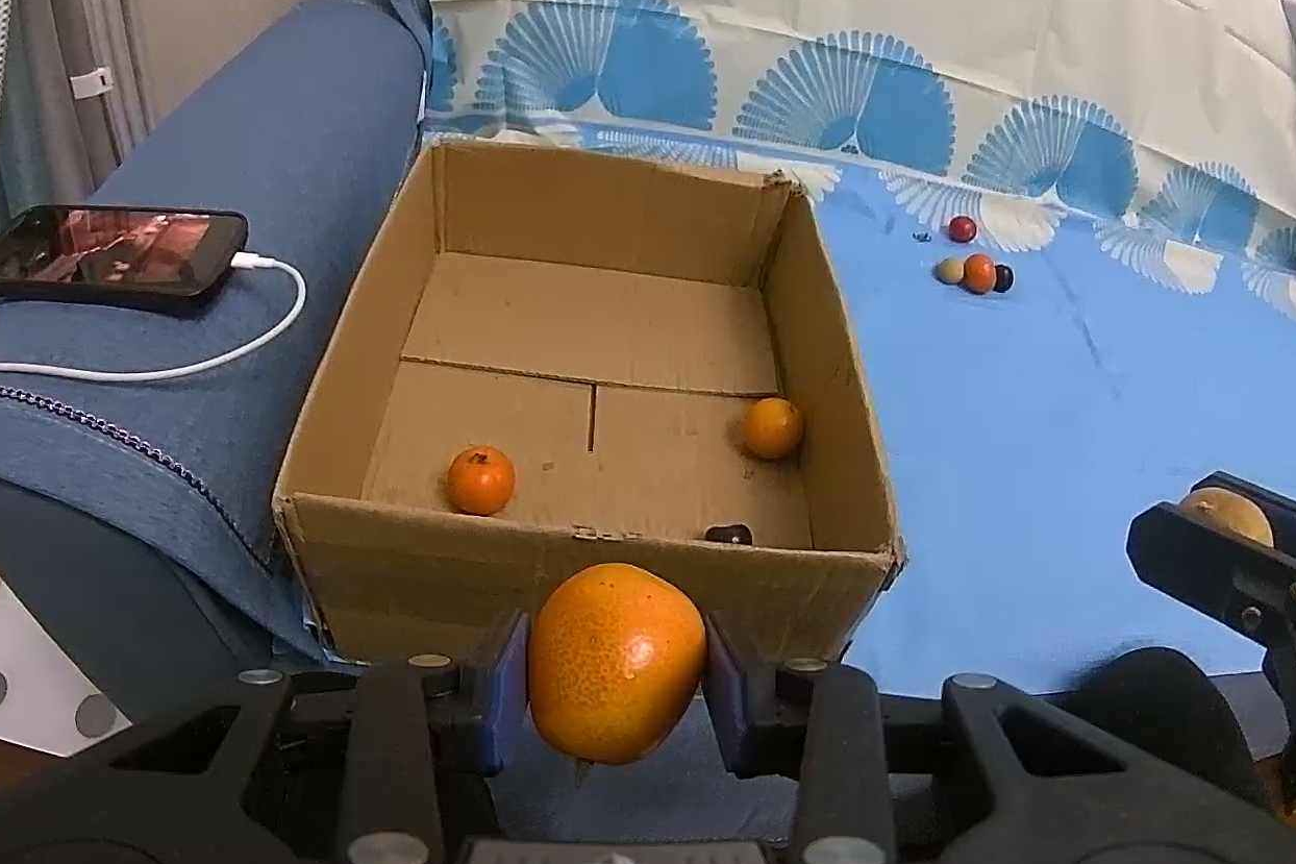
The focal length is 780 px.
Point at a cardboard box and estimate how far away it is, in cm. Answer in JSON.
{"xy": [591, 315], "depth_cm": 58.1}
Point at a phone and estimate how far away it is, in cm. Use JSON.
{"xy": [76, 253], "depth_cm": 34.0}
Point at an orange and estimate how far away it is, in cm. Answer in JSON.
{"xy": [615, 639], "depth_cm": 12.5}
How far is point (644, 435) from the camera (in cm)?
50.6
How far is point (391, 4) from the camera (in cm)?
72.5
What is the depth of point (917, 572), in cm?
48.7
